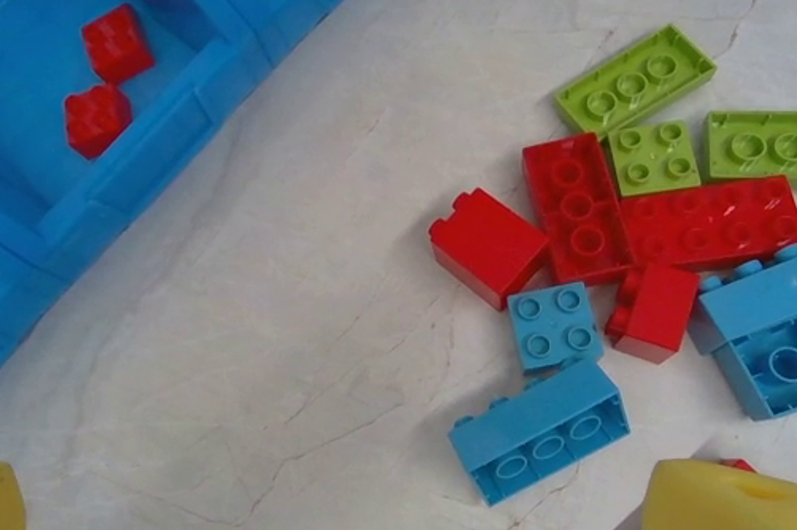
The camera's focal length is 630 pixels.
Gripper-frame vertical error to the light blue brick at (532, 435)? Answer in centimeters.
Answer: Down by 8.7 centimeters.
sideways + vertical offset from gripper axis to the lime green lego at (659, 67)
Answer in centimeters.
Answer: Right by 15.5 centimeters / up by 2.6 centimeters.
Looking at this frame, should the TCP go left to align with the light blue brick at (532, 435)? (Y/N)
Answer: N.
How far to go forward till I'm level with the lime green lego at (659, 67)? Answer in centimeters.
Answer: 23.1 centimeters.
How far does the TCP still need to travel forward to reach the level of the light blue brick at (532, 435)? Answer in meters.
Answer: 0.110 meters.
